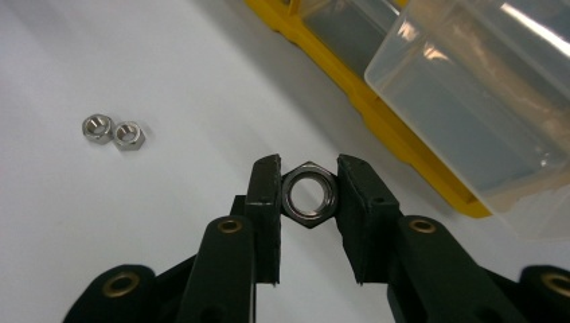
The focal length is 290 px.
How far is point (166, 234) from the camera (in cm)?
22.0
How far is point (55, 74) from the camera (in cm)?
25.2
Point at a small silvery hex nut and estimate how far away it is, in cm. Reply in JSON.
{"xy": [97, 127], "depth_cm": 23.8}
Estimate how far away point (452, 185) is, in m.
0.25
